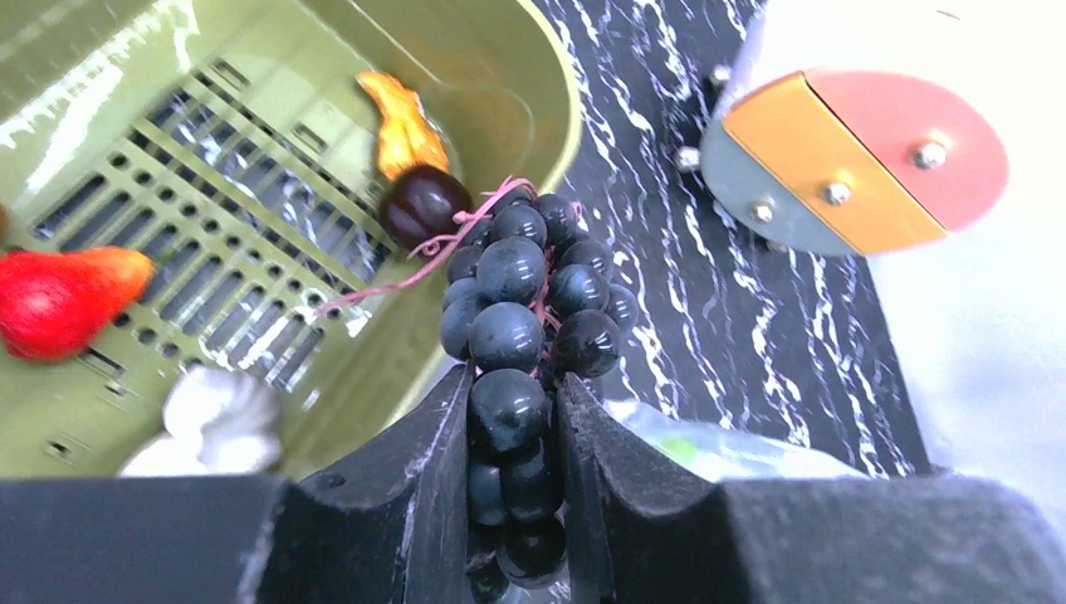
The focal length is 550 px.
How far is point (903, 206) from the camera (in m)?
0.47
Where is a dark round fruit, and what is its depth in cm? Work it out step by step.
Location: (504, 332)
Edge pixels: (469, 337), (542, 337)
Apparent size = 542 - 469 = 73 px
True size ~ 1.8 cm
Distance = focal length * true size / apparent size = 550 * 1.8 / 73 = 13.6 cm
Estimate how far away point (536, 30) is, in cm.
31.3
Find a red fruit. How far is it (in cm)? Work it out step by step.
Location: (68, 292)
Edge pixels: (76, 253), (76, 354)
Apparent size = 354 - 253 = 101 px
True size ~ 5.4 cm
Distance = focal length * true size / apparent size = 550 * 5.4 / 101 = 29.4 cm
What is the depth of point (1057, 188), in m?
0.57
